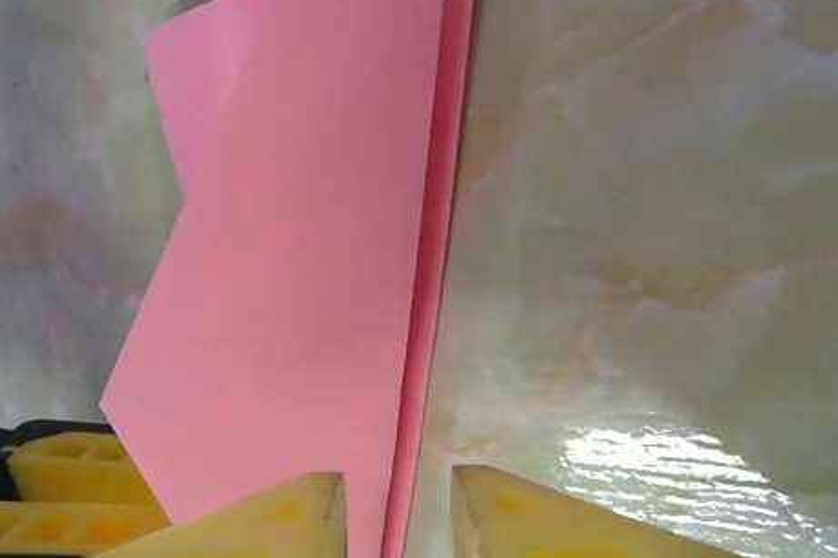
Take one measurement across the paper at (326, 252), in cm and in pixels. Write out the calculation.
Real size: about 4.5 cm
Endpoints: (175, 234), (442, 267)
Size in pixels = sqrt((442 - 175)^2 + (267 - 234)^2) = 269 px
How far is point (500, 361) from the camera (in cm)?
11.7
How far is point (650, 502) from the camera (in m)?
0.105
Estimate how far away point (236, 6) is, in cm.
13.0
